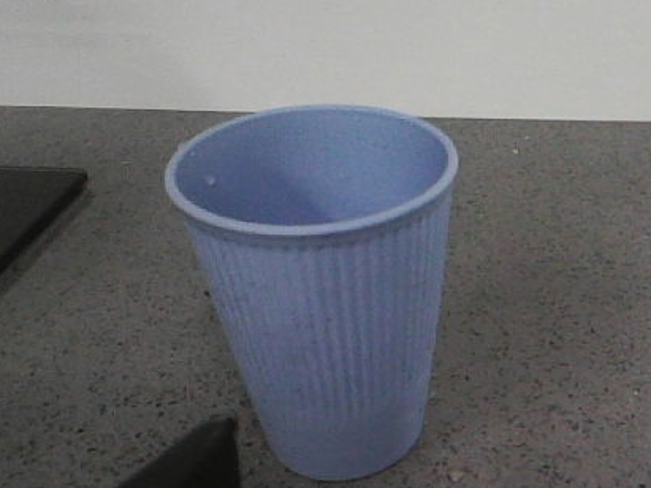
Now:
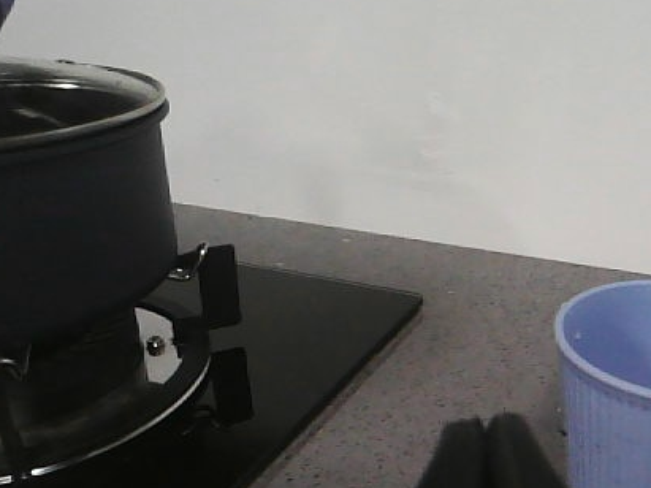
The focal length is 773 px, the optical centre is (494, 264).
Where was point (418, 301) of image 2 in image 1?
[81, 178]
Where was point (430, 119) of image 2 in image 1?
out of view
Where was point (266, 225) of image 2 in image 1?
out of view
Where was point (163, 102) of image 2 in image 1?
out of view
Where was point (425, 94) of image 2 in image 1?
out of view
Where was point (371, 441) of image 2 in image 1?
[21, 346]
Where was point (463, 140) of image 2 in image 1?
out of view
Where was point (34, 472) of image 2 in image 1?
out of view
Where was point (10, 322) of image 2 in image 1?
out of view
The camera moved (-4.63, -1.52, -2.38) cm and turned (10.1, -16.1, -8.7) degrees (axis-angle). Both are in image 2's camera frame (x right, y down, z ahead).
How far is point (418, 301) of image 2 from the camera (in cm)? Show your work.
In image 1: (81, 178)
Lens distortion: small
Corrected for the turn = (81, 178) rotated by (-10.1, 16.1, 8.7) degrees = (337, 277)
Parallax in x = 337 - 418 = -81 px
Pixels from centre = 337 - 494 = -157 px
Depth = (focal length * move right - pixels from centre * move ahead) / parallax = (773 * (-4.63) - (-157) * (-2.38)) / (-81) = (-3578.99 - 373.66) / (-81) = -3952.65 / (-81) = 48.8 cm
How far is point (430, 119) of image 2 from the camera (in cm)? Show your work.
In image 1: out of view, so can't triangulate
Depth by eye ~ 57.7 cm
